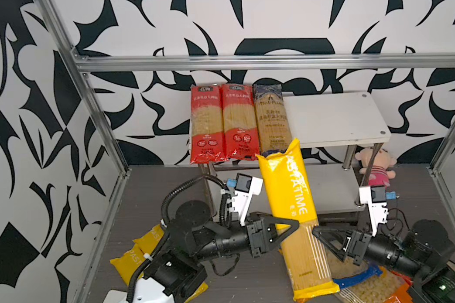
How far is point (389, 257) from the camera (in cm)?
58.9
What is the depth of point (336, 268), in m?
0.928
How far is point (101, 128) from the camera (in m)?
1.113
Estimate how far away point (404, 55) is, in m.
0.966
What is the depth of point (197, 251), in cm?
54.4
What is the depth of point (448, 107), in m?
1.098
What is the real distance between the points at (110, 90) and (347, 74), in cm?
74.3
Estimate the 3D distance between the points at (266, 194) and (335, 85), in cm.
59.1
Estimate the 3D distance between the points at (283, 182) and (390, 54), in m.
0.631
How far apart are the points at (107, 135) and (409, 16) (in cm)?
100.3
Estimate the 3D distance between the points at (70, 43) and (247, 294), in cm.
85.2
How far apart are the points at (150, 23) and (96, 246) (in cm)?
70.1
